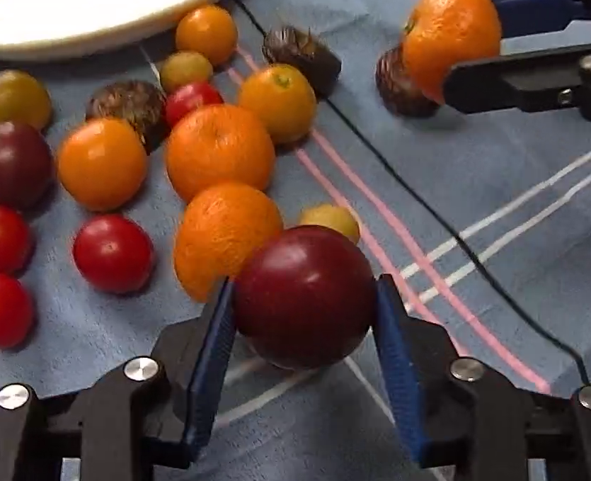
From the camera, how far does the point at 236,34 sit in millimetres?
221

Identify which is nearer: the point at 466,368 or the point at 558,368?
the point at 466,368

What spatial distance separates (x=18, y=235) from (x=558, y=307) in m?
0.234

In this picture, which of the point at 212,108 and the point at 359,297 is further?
the point at 212,108

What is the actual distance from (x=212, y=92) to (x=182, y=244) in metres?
0.084

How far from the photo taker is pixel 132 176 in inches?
6.64

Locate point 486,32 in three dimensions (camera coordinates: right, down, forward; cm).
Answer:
(6.1, -6.4, 11.7)

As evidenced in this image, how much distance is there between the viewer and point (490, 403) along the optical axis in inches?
2.70

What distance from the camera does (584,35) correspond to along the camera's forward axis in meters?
0.286

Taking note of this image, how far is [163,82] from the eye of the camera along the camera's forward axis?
0.204 m

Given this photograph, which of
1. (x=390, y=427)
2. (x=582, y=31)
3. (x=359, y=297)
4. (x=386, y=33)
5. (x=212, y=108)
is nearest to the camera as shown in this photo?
(x=359, y=297)

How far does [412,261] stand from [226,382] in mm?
91

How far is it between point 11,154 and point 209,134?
3.45 inches

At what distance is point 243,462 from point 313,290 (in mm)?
75

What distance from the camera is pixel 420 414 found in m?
0.074

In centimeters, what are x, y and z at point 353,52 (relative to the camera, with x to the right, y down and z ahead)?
(3.5, -11.3, 24.5)

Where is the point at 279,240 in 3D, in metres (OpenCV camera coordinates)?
(-0.004, 0.000, 0.114)

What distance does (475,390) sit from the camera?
0.072m

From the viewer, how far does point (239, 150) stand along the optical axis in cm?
16.2

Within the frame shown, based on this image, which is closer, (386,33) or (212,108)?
(212,108)

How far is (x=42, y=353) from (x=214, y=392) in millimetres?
100

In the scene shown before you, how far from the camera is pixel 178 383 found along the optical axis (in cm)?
7.7

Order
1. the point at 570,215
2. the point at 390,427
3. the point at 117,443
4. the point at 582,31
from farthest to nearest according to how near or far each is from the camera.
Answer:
1. the point at 582,31
2. the point at 570,215
3. the point at 390,427
4. the point at 117,443
